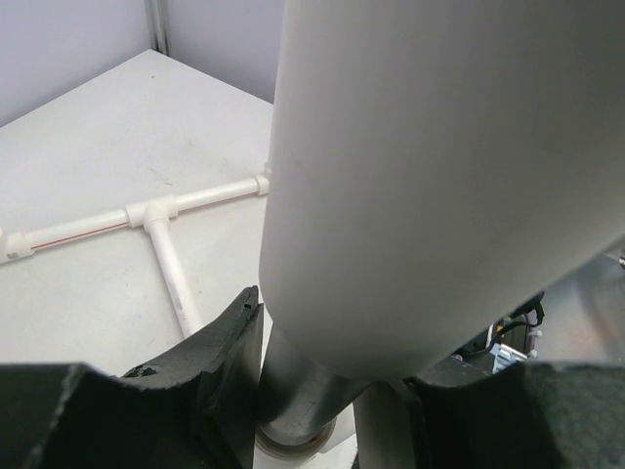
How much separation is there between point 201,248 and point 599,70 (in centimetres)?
50.6

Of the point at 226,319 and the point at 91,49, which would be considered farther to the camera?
the point at 91,49

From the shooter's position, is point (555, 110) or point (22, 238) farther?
point (22, 238)

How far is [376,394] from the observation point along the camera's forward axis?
0.279 ft

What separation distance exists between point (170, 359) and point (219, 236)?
463 mm

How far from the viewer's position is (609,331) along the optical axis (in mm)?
563

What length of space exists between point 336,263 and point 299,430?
0.275 feet

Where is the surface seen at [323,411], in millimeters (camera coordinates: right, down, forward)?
(3, 50, 111)

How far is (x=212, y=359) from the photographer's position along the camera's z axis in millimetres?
74

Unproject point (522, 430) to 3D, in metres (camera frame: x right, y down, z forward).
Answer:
(0.018, 0.017, 0.033)

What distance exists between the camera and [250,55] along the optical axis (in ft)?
2.345

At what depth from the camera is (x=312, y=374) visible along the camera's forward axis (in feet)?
0.302

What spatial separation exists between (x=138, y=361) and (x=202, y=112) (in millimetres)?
414

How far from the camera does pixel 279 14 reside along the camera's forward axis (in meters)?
0.641

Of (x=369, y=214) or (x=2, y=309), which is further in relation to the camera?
(x=2, y=309)

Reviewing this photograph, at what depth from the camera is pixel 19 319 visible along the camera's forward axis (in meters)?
0.421

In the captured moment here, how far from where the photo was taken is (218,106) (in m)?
0.660

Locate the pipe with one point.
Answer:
(420, 176)
